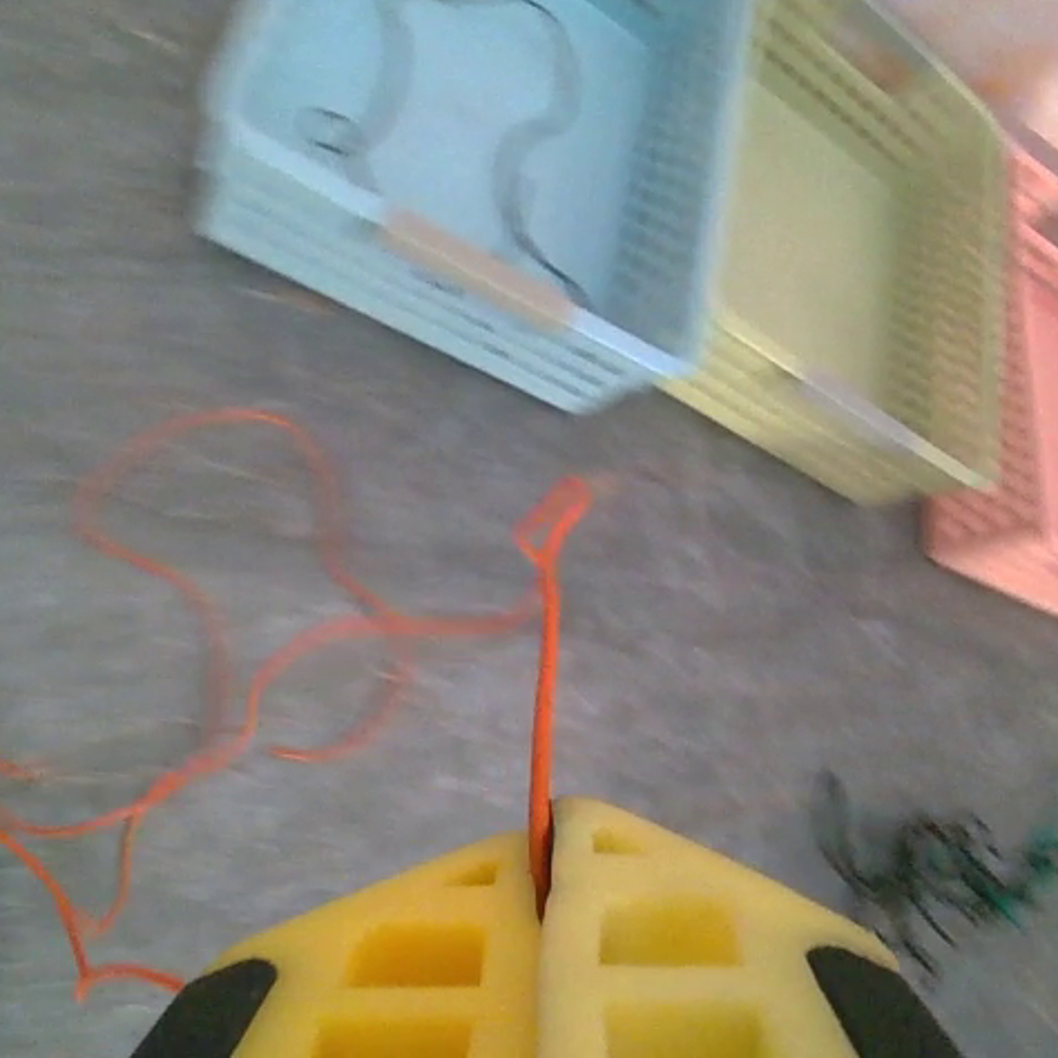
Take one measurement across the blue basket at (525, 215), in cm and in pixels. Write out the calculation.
True size ≈ 22.9 cm
Opposite edges: (205, 184), (723, 201)
Apparent size = sqrt((723 - 205)^2 + (201 - 184)^2) = 518 px
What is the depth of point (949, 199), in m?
0.589
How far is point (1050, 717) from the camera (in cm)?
59.6
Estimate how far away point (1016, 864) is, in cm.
53.8
